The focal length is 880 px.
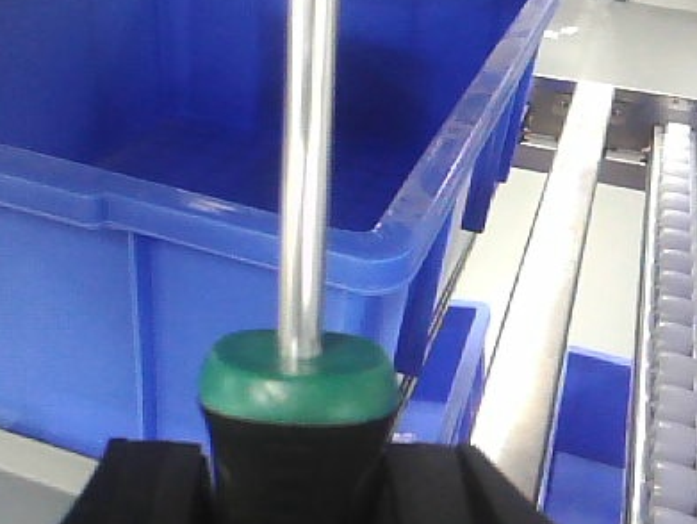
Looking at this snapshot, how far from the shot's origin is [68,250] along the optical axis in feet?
1.18

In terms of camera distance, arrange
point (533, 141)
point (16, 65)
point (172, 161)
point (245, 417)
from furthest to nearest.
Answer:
point (533, 141) > point (172, 161) > point (16, 65) > point (245, 417)

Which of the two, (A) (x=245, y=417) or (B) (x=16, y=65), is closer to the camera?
(A) (x=245, y=417)

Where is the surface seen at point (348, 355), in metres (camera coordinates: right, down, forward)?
(0.000, 0.012, 0.110)

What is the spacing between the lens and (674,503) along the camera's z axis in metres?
0.46

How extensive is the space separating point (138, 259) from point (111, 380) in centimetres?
7.7

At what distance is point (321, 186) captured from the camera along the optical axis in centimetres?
11.4

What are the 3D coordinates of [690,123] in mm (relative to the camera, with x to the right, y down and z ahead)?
(359, -146, 959)

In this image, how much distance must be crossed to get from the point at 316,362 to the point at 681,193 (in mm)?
761

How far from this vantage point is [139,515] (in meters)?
0.10

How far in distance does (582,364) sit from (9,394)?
961mm

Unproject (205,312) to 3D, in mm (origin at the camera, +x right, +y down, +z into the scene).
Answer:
(-57, 20, 352)

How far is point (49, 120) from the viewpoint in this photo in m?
0.65

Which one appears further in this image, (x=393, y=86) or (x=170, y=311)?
(x=393, y=86)

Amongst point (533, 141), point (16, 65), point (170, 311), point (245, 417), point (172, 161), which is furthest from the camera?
point (533, 141)

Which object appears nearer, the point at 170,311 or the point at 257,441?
the point at 257,441

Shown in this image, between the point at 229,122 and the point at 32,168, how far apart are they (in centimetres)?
48.6

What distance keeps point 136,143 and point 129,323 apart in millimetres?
431

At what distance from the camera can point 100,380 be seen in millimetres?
393

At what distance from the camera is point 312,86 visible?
0.11 m

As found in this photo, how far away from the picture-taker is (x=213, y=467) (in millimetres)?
109

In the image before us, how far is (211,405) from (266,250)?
20.9 centimetres

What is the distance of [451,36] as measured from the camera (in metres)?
0.72
